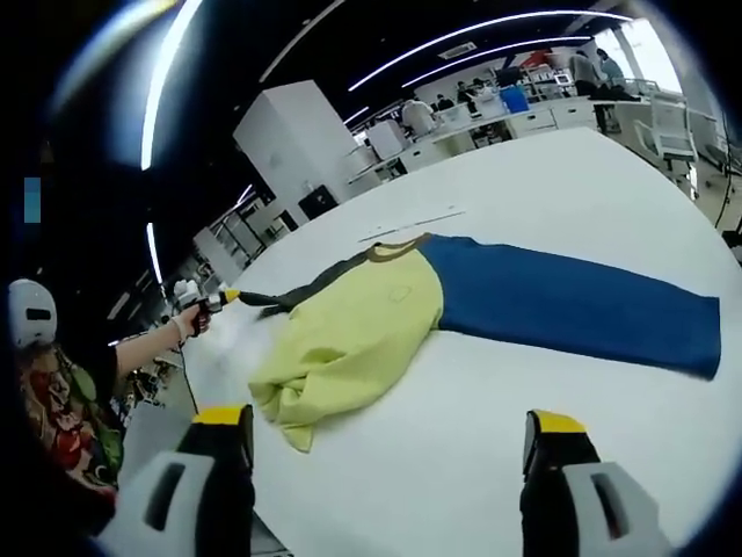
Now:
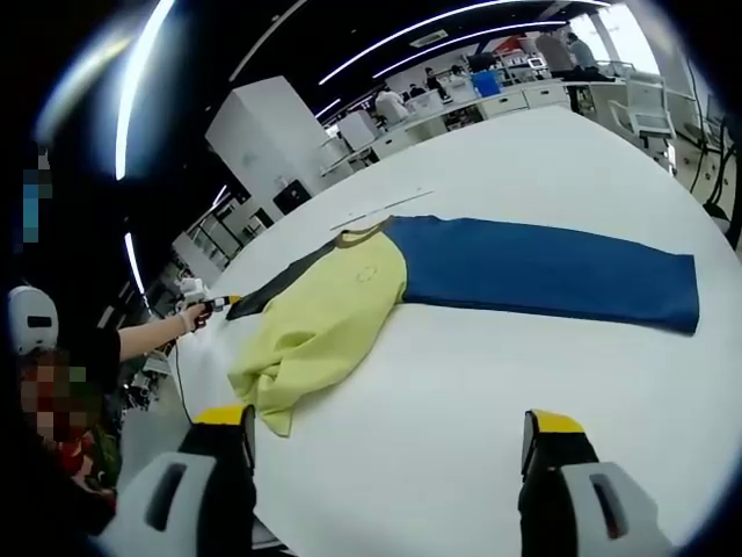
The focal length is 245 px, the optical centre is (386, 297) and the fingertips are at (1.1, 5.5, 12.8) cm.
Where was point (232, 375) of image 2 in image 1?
[253, 384]
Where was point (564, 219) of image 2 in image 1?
[595, 253]
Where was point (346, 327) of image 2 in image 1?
[377, 350]
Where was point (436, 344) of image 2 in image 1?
[470, 375]
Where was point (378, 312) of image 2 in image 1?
[412, 337]
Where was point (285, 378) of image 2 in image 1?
[310, 395]
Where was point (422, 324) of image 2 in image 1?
[456, 353]
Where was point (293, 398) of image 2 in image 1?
[317, 416]
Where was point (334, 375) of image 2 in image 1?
[362, 398]
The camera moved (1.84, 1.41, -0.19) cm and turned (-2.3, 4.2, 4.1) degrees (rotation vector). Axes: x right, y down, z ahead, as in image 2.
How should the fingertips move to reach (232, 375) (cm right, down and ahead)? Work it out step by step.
Match in image 1: (253, 384)
Lens distortion: too large to triangulate
Depth ≈ 27.1 cm
Right of the camera ≈ -20.9 cm
Down from the camera ≈ 10.6 cm
From the fingertips = (right, down, depth) − fingertips = (-20.9, 10.6, 27.1) − (1.1, 5.5, 12.8) = (-22.0, 5.1, 14.3) cm
Would the fingertips close on that exact spot? no
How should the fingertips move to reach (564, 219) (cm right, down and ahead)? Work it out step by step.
Match in image 1: (595, 253)
Lens distortion: too large to triangulate
Depth ≈ 20.7 cm
Right of the camera ≈ 19.5 cm
Down from the camera ≈ -8.5 cm
From the fingertips = (right, down, depth) − fingertips = (19.5, -8.5, 20.7) − (1.1, 5.5, 12.8) = (18.4, -14.0, 7.9) cm
Would the fingertips close on that exact spot? no
